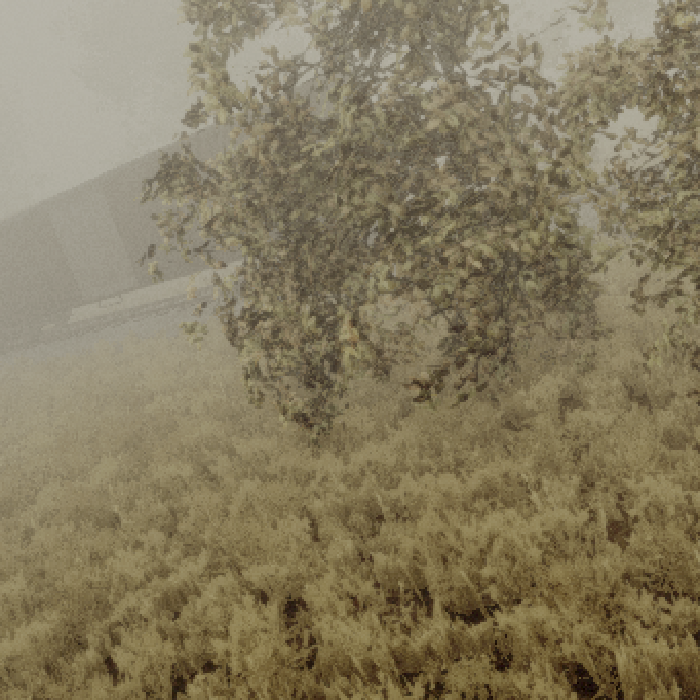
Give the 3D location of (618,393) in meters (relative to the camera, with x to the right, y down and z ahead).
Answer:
(2.87, 0.41, 7.67)

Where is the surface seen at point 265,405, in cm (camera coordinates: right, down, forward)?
(-133, 80, 1003)

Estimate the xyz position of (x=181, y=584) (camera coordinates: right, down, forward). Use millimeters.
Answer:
(-1699, 2273, 6627)

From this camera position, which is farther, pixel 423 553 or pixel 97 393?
pixel 97 393

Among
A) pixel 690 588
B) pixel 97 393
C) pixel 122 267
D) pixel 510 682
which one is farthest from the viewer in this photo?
pixel 122 267

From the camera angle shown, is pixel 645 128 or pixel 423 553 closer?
pixel 423 553

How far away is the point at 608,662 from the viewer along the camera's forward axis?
448 centimetres

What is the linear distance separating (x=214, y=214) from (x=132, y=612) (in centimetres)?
442

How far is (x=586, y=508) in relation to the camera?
6247 mm

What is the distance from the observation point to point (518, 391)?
8162mm

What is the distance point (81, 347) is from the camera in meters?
21.5

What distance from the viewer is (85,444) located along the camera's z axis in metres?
12.1

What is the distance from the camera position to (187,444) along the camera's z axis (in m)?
9.63

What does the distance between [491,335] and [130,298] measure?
27311mm

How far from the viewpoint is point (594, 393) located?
7766mm

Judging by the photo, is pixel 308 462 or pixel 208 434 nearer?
pixel 308 462

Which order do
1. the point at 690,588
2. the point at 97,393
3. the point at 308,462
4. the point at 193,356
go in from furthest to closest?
the point at 193,356 > the point at 97,393 > the point at 308,462 > the point at 690,588

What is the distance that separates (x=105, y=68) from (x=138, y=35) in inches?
128

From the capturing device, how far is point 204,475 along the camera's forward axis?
29.6ft

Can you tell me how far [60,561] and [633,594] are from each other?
19.5 feet

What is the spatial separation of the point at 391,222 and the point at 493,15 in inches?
84.2

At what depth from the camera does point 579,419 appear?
7.02 metres

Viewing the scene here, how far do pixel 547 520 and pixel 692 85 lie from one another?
3497mm
